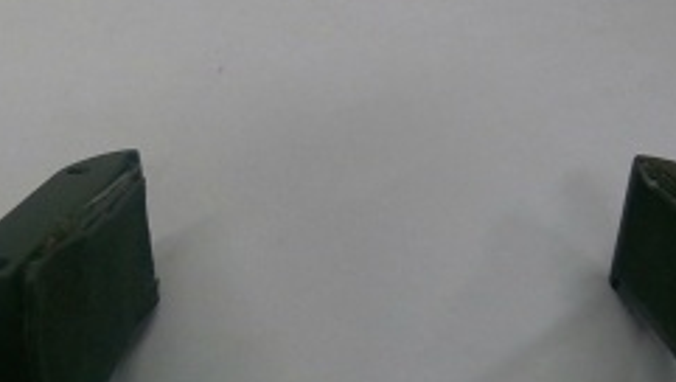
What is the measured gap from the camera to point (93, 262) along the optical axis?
2.88 inches

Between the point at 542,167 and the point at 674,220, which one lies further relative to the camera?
the point at 542,167

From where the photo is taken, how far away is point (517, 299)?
0.334ft

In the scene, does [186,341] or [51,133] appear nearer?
[186,341]

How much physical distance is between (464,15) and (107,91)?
3.23 inches

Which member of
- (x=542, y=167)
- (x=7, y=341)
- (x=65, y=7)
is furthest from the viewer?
(x=65, y=7)

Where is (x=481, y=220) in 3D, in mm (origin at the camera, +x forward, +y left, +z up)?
(111, -26, -5)

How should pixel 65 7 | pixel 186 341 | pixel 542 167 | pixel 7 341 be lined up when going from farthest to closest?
pixel 65 7
pixel 542 167
pixel 186 341
pixel 7 341

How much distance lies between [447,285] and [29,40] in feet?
0.349

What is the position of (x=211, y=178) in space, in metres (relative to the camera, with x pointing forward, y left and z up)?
(0.116, 0.024, 0.002)

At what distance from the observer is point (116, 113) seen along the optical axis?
12.5cm

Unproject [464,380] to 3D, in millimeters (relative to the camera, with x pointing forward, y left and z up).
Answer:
(94, -20, -29)

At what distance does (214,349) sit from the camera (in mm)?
96

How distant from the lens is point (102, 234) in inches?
2.96

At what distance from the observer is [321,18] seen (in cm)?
14.3

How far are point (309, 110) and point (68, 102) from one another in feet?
0.164

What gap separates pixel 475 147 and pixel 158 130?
0.063 metres

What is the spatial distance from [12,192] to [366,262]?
2.64 inches

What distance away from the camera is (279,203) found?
112mm

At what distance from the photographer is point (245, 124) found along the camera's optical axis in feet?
0.405

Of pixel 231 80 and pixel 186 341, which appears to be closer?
pixel 186 341

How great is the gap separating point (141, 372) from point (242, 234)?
0.028m

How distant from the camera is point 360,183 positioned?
115 millimetres
